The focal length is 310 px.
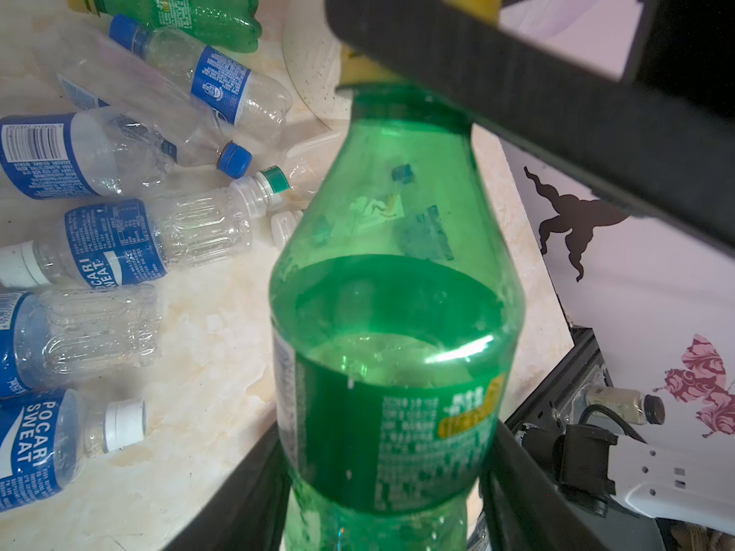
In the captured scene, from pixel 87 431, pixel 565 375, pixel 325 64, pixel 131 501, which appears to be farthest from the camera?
pixel 565 375

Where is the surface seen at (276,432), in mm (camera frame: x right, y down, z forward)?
(-25, 40, 87)

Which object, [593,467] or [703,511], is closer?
[703,511]

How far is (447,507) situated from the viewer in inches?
2.81

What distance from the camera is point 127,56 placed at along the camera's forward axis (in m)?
0.265

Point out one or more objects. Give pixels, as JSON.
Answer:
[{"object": "green bottle", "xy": [393, 310]}]

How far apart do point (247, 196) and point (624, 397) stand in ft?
2.188

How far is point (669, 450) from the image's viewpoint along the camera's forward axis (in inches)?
12.24

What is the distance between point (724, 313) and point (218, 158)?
754 mm

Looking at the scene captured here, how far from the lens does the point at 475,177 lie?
0.065 m

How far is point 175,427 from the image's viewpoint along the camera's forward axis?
0.286 meters

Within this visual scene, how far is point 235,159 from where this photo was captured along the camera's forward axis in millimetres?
309

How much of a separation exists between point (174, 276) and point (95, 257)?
3.00 inches

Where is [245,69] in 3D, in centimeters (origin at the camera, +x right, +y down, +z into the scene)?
(-12.2, -19.5, 31.0)

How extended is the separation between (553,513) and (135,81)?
371mm

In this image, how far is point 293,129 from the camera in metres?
0.387

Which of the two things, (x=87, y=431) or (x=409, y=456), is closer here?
(x=409, y=456)

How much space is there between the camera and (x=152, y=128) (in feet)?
0.890
